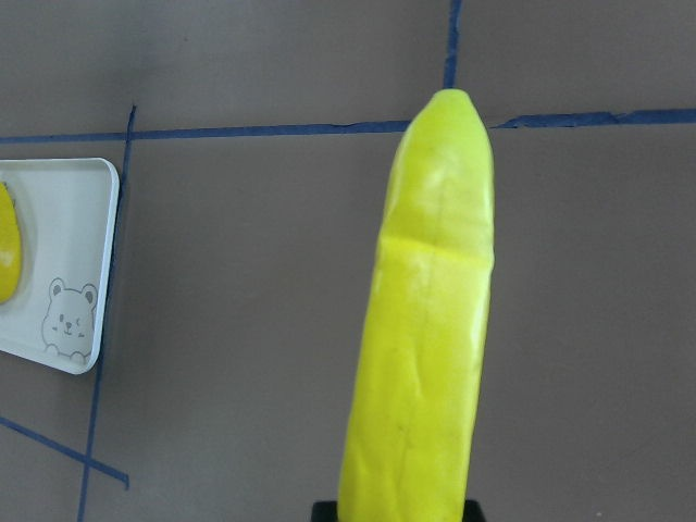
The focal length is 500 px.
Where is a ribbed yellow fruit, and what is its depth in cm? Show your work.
Location: (405, 470)
Endpoints: (369, 301), (486, 317)
Size in pixels = √((486 − 369)² + (317 − 301)²) = 118 px
Actual size ≈ 3.0 cm
Distance = focal length × actual size / size in pixels = 500 × 3.0 / 118 = 12.7 cm
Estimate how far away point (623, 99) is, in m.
0.359
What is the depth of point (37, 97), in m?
0.716
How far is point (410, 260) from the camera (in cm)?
12.8
